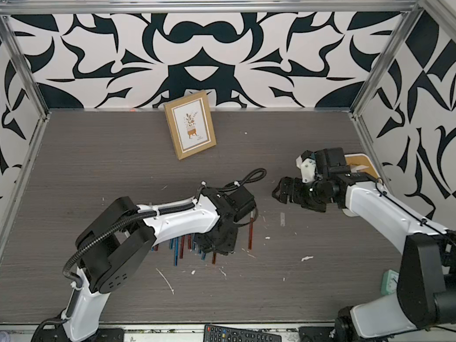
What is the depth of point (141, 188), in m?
1.03
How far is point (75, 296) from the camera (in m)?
0.56
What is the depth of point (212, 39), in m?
1.05
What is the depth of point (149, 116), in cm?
124.9
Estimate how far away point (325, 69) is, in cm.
114.1
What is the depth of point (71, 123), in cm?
123.0
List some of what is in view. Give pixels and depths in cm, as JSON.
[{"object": "black remote control", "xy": [221, 336], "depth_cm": 75.8}, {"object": "wooden picture frame", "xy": [189, 118], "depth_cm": 105.8}]
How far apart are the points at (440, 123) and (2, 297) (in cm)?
120.9
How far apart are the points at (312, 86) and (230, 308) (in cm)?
80.2
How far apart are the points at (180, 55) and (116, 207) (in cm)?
69.5
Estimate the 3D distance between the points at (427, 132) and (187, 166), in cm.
69.9
